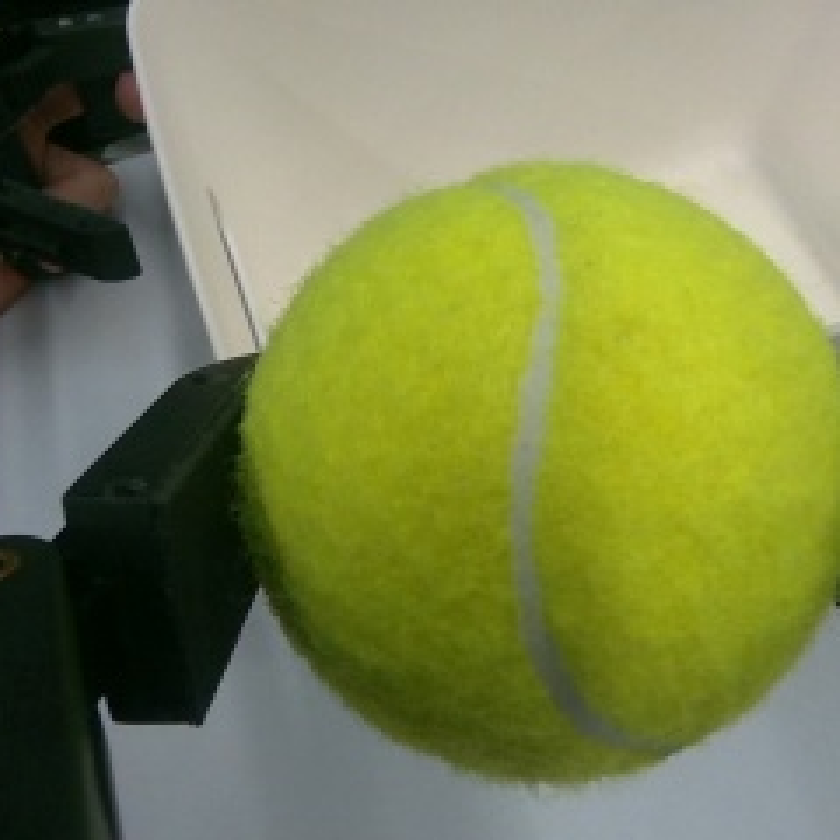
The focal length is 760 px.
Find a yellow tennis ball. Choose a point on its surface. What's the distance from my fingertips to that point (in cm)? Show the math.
Where the fingertips would meet: pixel (534, 463), depth ≈ 11.2 cm
Yellow tennis ball: pixel (551, 470), depth ≈ 6.5 cm
Ahead = object depth - fingertip depth = 6.5 - 11.2 = -4.7 cm
Right of the fingertips ≈ -0.2 cm
Down from the fingertips ≈ -0.2 cm
Straight-line distance = sqrt(ahead^2 + right^2 + down^2) = sqrt((-4.7)^2 + (-0.2)^2 + (-0.2)^2) = 4.7 cm
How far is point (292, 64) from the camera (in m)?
0.253
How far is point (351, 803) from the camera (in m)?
0.243
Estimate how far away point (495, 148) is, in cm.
31.5
